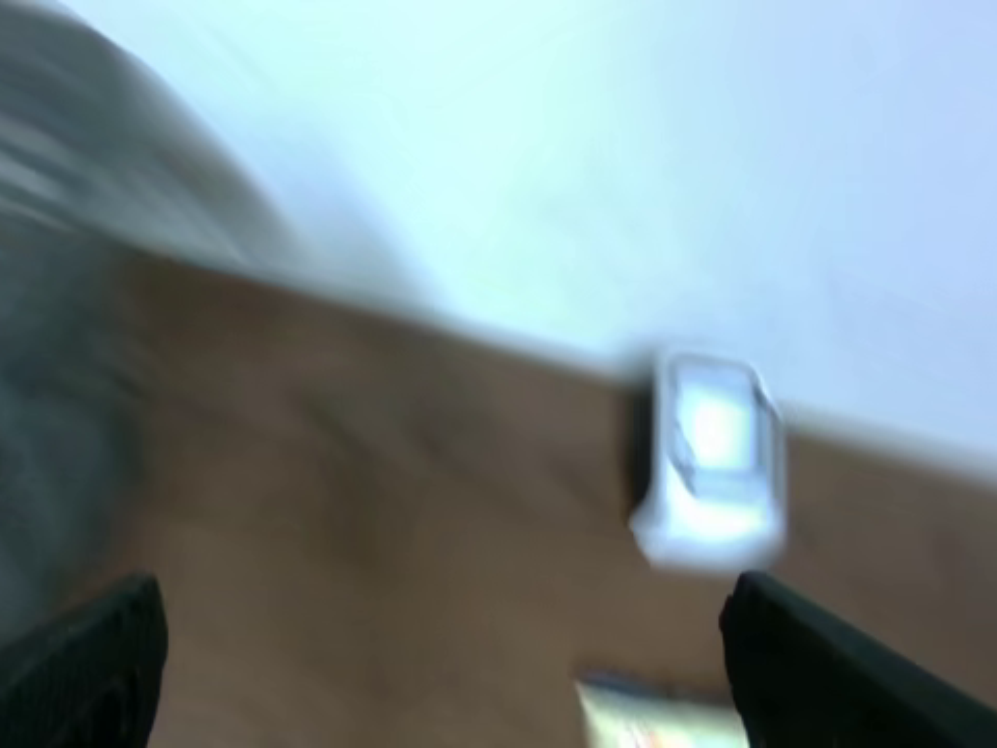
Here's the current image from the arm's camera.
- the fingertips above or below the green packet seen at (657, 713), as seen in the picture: above
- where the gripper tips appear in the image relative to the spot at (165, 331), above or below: below
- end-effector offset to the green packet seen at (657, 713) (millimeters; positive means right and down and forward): (139, 309, 218)
